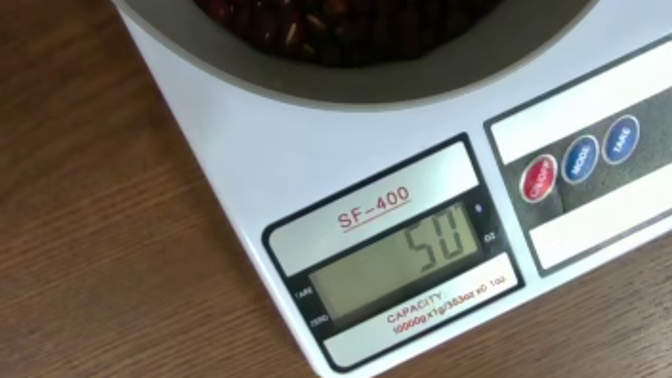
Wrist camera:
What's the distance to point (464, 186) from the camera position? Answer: 0.187 m
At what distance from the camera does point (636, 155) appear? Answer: 0.190 m
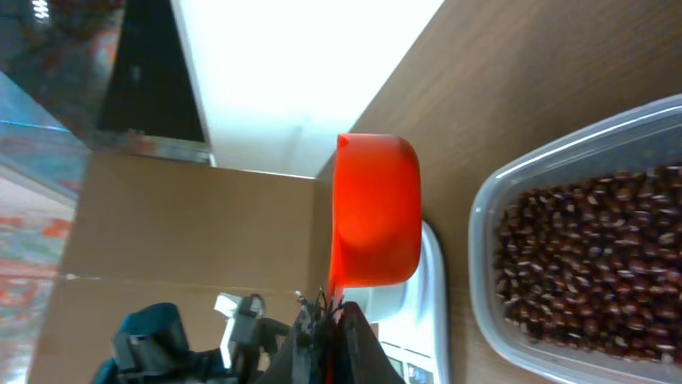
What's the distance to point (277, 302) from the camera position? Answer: 1.185 m
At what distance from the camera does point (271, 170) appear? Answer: 1.238 m
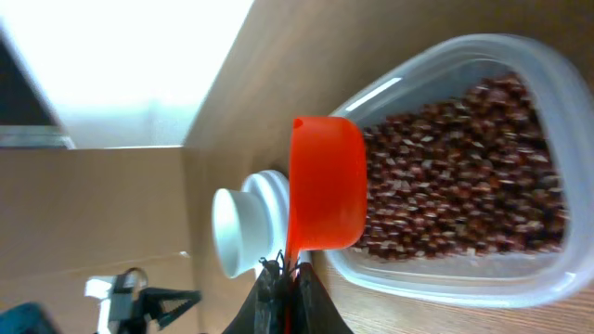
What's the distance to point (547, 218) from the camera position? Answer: 0.134 m
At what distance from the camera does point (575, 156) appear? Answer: 0.098 m
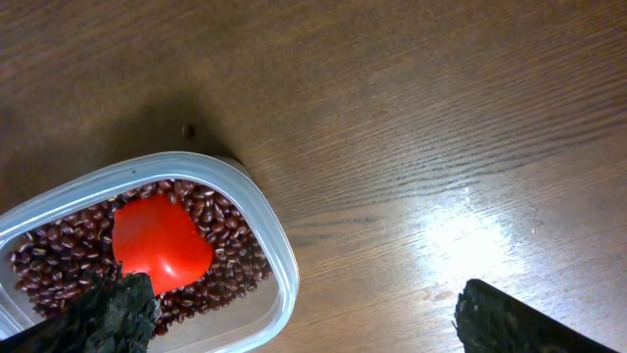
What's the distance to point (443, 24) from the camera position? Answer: 0.187 m
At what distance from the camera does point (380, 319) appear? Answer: 0.266 m
